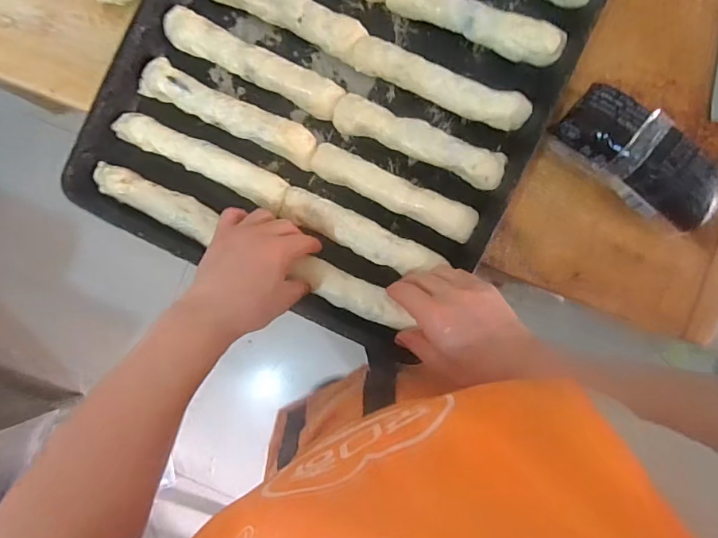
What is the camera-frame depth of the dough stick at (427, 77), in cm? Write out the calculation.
Edge pixels: (351, 51), (528, 119)
Physical size parallel to the image plane ≈ 19.2 cm
Size in the image = sqrt((528 - 351)^2 + (119 - 51)^2) = 190 px
Focal length ≈ 470 px
Distance = focal length * physical size / size in the image = 470 * 19.2 / 190 = 47.5 cm
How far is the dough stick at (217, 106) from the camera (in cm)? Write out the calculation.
Edge pixels: (142, 71), (314, 151)
Physical size parallel to the image plane ≈ 19.1 cm
Size in the image = sqrt((314 - 142)^2 + (151 - 71)^2) = 190 px
Distance = focal length * physical size / size in the image = 470 * 19.1 / 190 = 47.2 cm
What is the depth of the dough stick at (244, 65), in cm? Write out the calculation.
Edge pixels: (163, 18), (335, 106)
Physical size parallel to the image plane ≈ 19.4 cm
Size in the image = sqrt((335 - 163)^2 + (106 - 18)^2) = 193 px
Distance = focal length * physical size / size in the image = 470 * 19.4 / 193 = 47.2 cm
